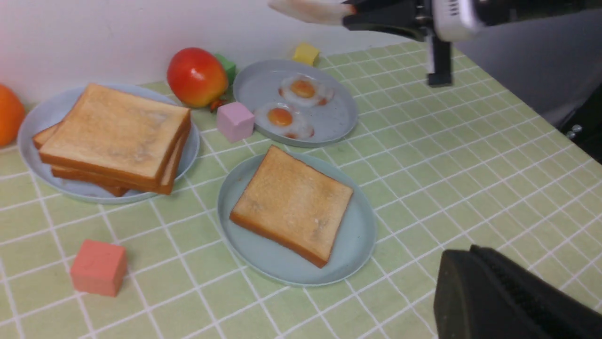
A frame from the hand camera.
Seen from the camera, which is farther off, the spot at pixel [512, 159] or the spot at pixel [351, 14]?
the spot at pixel [512, 159]
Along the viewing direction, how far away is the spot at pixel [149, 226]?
0.46 m
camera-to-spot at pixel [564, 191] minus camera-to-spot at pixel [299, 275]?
0.26 m
